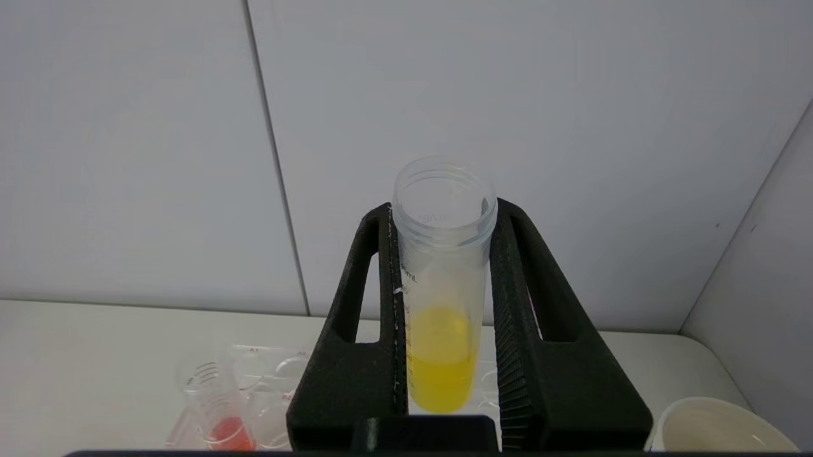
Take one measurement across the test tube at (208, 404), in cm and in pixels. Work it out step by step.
Real size ≈ 3.4 cm
Endpoints: (187, 411), (239, 396)
Apparent size = √((239 − 187)² + (411 − 396)²) = 54 px
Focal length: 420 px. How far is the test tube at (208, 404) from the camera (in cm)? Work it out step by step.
Depth = focal length × real size ÷ apparent size = 420 × 3.4 ÷ 54 = 26.4 cm
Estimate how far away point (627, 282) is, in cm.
39.8
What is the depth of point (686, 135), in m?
0.310
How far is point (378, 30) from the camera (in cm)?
27.7
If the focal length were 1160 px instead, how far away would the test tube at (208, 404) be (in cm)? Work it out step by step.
Depth = focal length × real size ÷ apparent size = 1160 × 3.4 ÷ 54 = 73.0 cm
